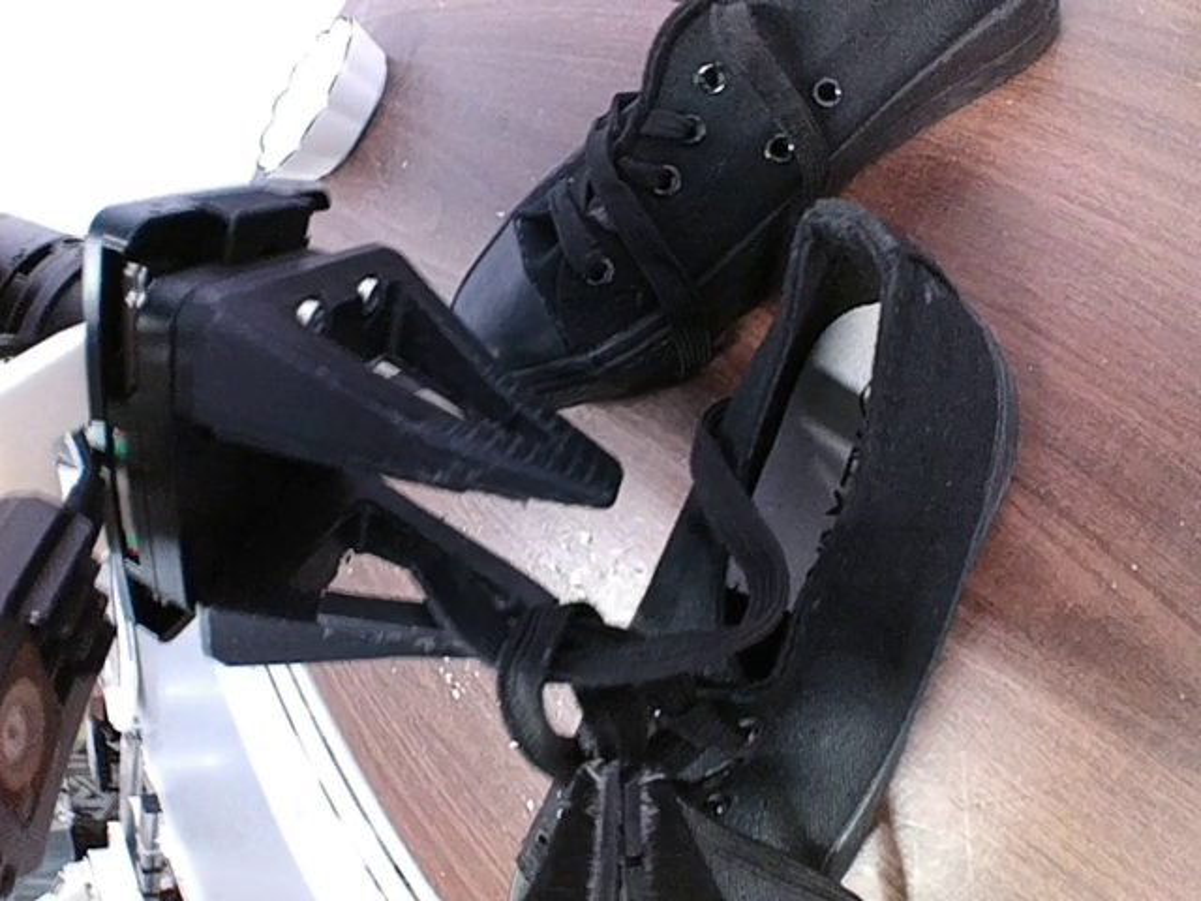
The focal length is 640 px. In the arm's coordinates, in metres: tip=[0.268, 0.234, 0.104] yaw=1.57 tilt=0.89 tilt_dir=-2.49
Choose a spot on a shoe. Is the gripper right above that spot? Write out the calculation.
Shoe: pixel (607, 291)
Going straight down, the gripper lands at: (739, 738)
Gap right in the picture ≈ -0.037 m
Gap up in the picture ≈ 0.118 m
Picture right, in the arm's axes = (cos(yaw), sin(yaw)) = (cos(1.57), sin(1.57)) = (0.001, 1.000)
Picture up, in the arm's axes = (-sin(yaw), cos(yaw)) = (-1.000, 0.001)
Move = gap right * picture right + gap up * picture up = -0.037 * (0.001, 1.000) + 0.118 * (-1.000, 0.001) = (-0.118, -0.037) m
Goal = tip + move = (0.268, 0.234) + (-0.118, -0.037) = (0.150, 0.197) m
Distance to move = sqrt((-0.118)^2 + (-0.037)^2) = 0.124 m
Lined up (within 0.02 m)? 0.124 >= 0.02, so no
